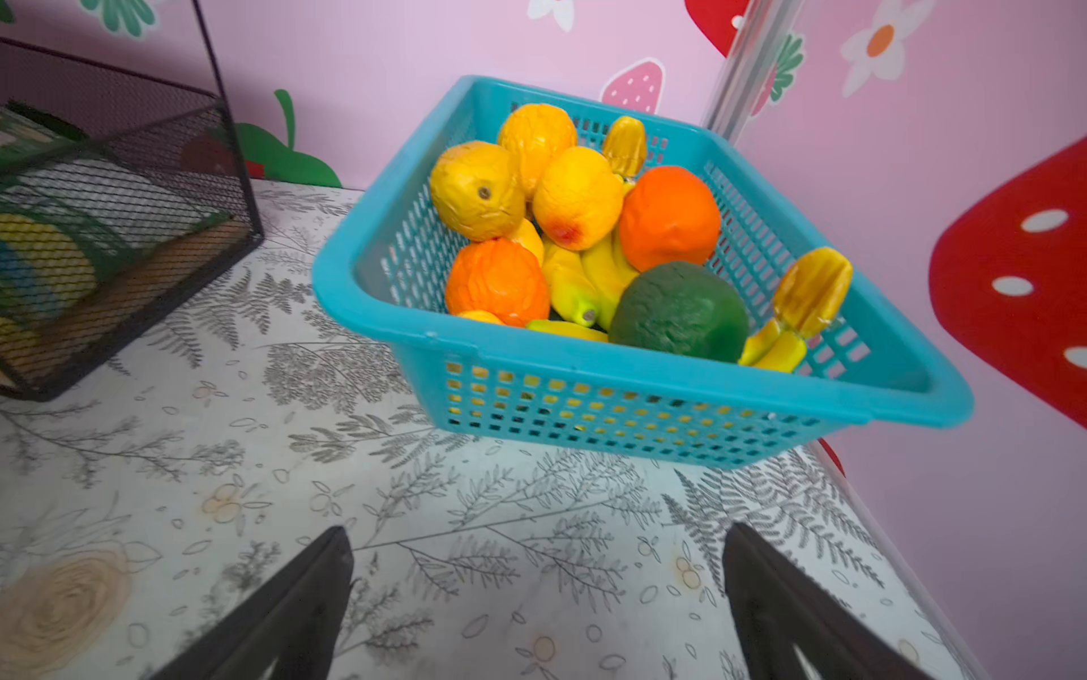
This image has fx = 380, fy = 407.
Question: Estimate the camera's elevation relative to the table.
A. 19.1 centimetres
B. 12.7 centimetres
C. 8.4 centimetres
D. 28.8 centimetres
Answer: A

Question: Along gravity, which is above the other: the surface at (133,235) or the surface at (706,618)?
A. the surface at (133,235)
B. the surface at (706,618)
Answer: A

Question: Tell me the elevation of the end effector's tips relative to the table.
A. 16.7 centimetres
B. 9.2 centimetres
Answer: B

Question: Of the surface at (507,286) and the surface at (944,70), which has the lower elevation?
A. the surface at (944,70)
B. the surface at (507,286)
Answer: B

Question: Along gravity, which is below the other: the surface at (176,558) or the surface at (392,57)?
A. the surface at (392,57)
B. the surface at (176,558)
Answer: B

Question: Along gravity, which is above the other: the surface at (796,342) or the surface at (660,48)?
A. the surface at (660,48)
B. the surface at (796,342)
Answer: A

